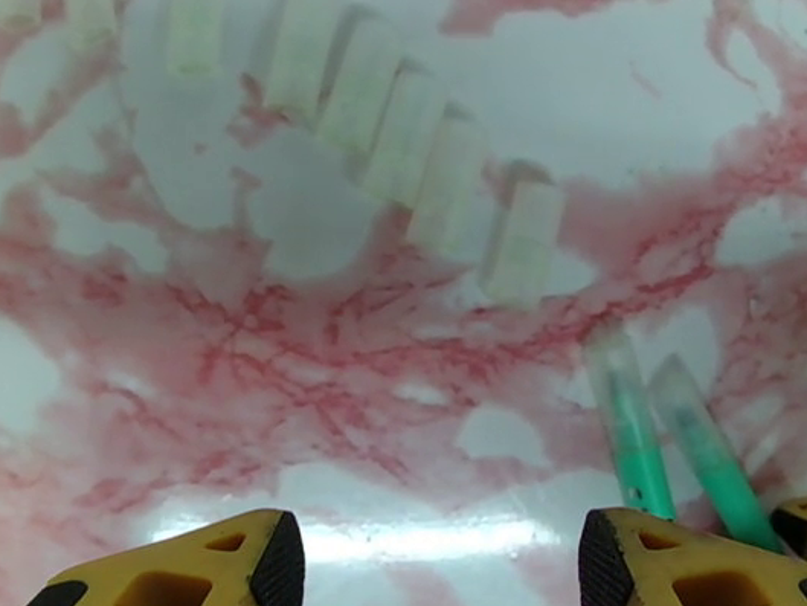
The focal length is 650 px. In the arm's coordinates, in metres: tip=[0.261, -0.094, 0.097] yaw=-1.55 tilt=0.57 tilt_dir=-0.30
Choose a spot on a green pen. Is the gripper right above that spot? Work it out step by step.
Green pen: at (610, 353)
Going straight down, the gripper lands at: (382, 410)
Error right in the image ≈ 0.072 m
Error up in the image ≈ 0.014 m
Image right, in the arm's axes = (cos(yaw), sin(yaw)) = (cos(-1.55), sin(-1.55)) = (0.021, -1.000)
Image up, in the arm's axes = (-sin(yaw), cos(yaw)) = (1.000, 0.021)
Move = error right × image right + error up × image up = 0.072 × (0.021, -1.000) + 0.014 × (1.000, 0.021) = (0.016, -0.072) m
Goal = tip + move = (0.261, -0.094) + (0.016, -0.072) = (0.277, -0.166) m
Length of the move = √(0.016² + (-0.072)²) = 0.074 m
Lined up (within 0.02 m)? 0.074 ≥ 0.02, so no
